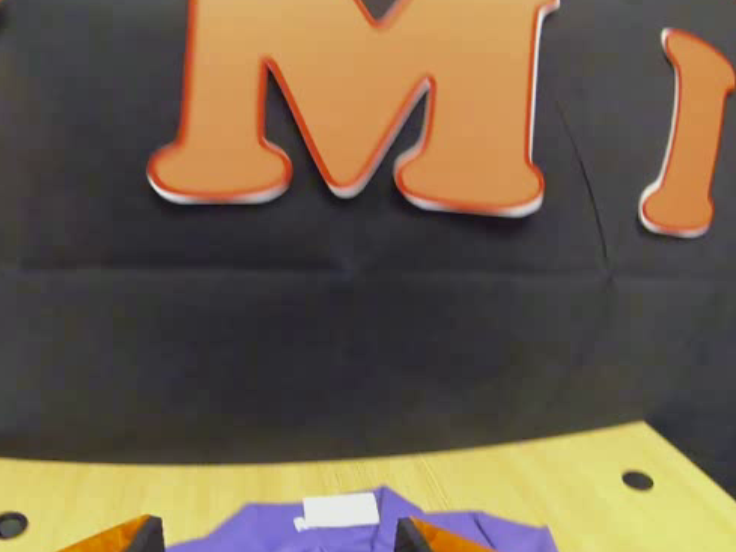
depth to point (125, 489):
0.492m
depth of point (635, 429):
0.706m
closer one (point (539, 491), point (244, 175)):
point (244, 175)
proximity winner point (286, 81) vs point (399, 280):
point (286, 81)
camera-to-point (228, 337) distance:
0.481m
